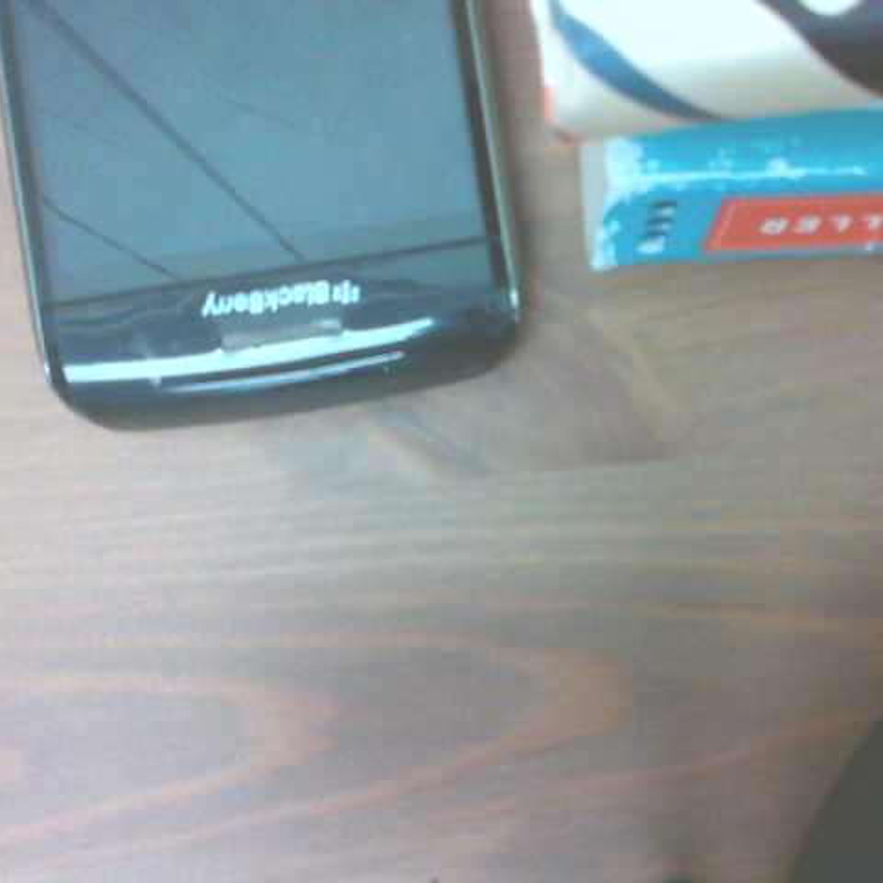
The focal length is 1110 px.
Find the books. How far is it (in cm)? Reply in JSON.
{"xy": [839, 164], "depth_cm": 12.1}
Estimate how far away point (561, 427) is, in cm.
15.0
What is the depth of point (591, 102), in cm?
8.4
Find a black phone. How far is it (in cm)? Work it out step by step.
Location: (252, 183)
Edge pixels: (19, 220), (501, 149)
Size in pixels = sqrt((501 - 19)^2 + (220 - 149)^2) = 487 px
Physical size ≈ 5.9 cm
Depth = focal length * physical size / size in pixels = 1110 * 5.9 / 487 = 13.4 cm
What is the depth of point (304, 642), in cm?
14.9
